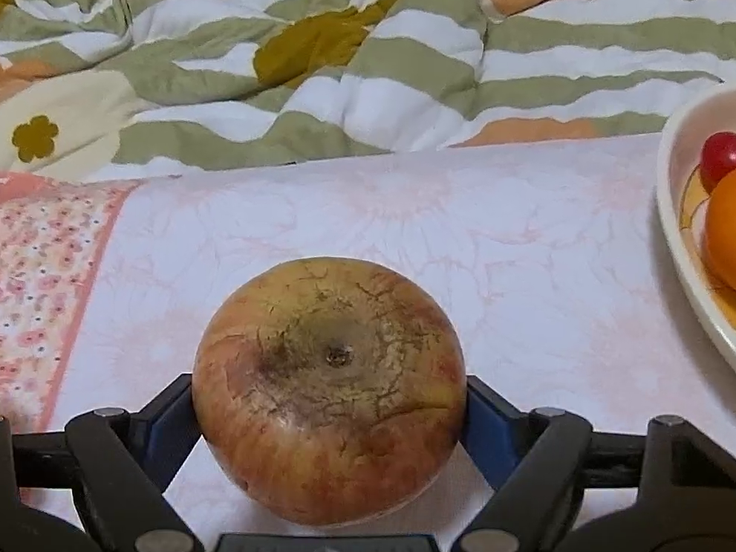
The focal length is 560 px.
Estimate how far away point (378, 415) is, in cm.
10.5
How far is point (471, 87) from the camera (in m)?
0.579
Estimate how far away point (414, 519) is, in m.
0.166
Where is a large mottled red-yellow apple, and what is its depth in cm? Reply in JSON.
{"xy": [329, 383], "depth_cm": 10.9}
